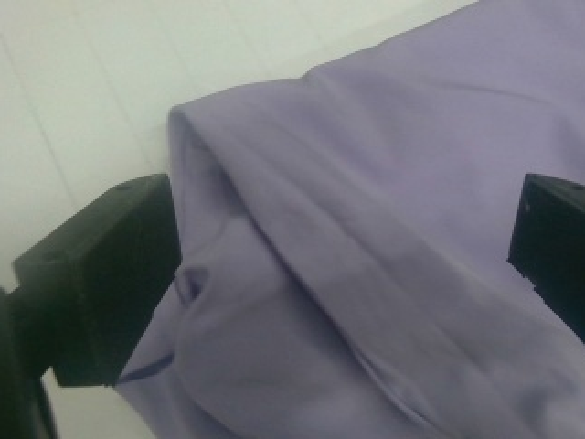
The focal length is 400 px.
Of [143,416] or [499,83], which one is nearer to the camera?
[143,416]

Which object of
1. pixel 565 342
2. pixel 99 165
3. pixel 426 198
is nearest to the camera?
pixel 565 342

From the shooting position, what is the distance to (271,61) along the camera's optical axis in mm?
174

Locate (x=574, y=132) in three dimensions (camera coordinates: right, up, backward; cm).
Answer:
(10.5, 3.2, -13.8)

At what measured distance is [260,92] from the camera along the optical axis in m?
0.141

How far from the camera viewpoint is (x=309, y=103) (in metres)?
0.140

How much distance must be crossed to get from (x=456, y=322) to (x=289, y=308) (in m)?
0.048

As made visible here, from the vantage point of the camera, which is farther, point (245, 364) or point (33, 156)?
point (33, 156)

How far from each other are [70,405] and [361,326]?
0.094 meters

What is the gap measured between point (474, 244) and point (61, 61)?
175mm

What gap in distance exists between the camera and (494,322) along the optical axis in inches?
4.28

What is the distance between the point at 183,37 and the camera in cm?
17.6

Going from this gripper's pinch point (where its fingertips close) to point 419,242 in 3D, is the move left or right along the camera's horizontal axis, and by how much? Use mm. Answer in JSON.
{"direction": "right", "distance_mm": 25}

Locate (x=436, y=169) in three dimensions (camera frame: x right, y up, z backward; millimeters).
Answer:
(50, 18, -135)

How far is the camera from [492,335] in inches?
4.24

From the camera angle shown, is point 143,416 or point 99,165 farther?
point 99,165

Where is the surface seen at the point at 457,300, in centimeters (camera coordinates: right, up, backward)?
(4.8, -2.4, -11.1)

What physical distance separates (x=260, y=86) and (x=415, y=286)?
8.7 cm

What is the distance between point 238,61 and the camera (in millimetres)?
174

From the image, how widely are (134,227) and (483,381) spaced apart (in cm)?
9.7

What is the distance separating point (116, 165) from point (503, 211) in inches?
5.54

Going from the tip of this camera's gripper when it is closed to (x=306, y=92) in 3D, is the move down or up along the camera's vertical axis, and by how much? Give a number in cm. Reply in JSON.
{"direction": "up", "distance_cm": 4.1}

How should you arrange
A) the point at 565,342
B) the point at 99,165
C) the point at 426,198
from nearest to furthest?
the point at 565,342
the point at 426,198
the point at 99,165

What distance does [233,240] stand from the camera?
11.6cm

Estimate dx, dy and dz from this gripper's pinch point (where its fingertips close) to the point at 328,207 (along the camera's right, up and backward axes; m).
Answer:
(-0.003, -0.001, -0.016)

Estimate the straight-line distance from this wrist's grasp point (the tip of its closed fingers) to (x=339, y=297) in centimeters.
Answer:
2.9

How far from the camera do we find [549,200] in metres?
0.078
